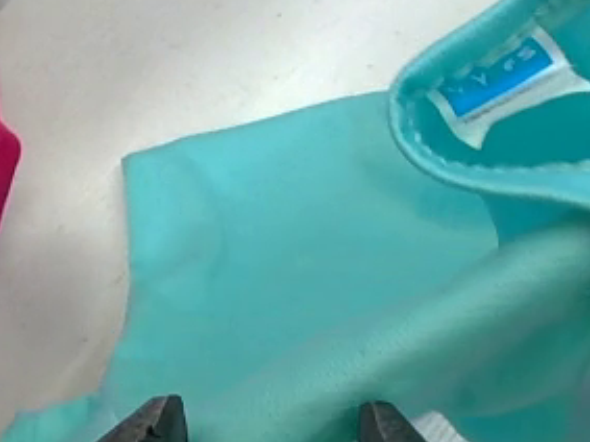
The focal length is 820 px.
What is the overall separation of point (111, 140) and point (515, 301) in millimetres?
356

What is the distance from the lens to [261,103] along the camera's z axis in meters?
0.472

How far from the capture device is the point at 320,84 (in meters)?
0.476

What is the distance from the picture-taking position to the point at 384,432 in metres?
0.120

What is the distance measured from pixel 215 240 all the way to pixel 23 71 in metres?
0.147

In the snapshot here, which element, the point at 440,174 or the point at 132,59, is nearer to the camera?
the point at 440,174

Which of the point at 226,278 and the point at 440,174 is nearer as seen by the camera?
the point at 440,174

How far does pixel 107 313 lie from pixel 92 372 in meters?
0.032

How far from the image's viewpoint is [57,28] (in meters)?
0.482

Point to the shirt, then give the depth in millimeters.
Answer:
(336, 297), 438 millimeters

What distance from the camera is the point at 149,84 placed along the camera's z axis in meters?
0.475

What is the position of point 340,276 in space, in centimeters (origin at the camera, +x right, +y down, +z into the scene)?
(2.5, 3.0, 44.2)

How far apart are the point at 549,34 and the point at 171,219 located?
0.320m

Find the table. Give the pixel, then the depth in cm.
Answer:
(96, 46), 48.0 cm

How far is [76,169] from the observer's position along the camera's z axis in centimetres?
46.1

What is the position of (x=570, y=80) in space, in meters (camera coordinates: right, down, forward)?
(0.051, -0.026, 0.154)

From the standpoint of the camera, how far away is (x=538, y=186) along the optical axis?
0.137 metres

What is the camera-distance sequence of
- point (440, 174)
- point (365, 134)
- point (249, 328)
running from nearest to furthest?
point (440, 174) → point (249, 328) → point (365, 134)

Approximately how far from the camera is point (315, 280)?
17.39 inches
